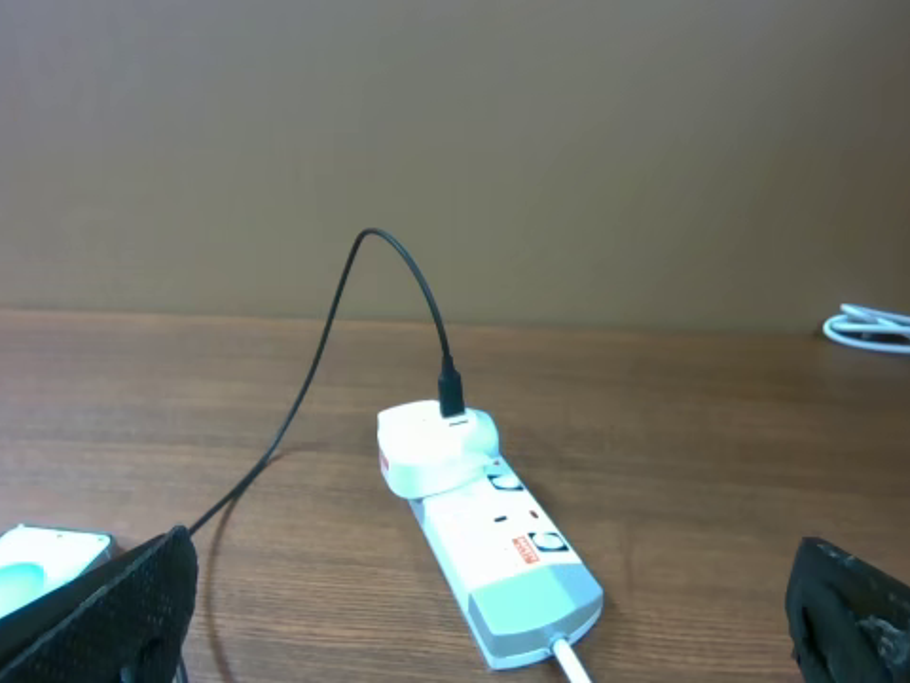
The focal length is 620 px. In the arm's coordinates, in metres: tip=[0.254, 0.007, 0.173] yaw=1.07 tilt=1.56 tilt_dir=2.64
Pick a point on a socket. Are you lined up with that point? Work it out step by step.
Socket: pixel (499, 551)
Spot straight below the gripper: below the image
Gap right in the image ≈ 0.005 m
Gap up in the image ≈ 0.169 m
Image right, in the arm's axes = (cos(yaw), sin(yaw)) = (cos(1.07), sin(1.07)) = (0.480, 0.877)
Image up, in the arm's axes = (-sin(yaw), cos(yaw)) = (-0.877, 0.480)
Move = gap right × image right + gap up × image up = 0.005 × (0.480, 0.877) + 0.169 × (-0.877, 0.480) = (-0.146, 0.086) m
New position = tip + move = (0.254, 0.007) + (-0.146, 0.086) = (0.108, 0.093) m
Distance to move = √((-0.146)² + 0.086²) = 0.169 m
Lined up (within 0.02 m)? 0.169 ≥ 0.02, so no
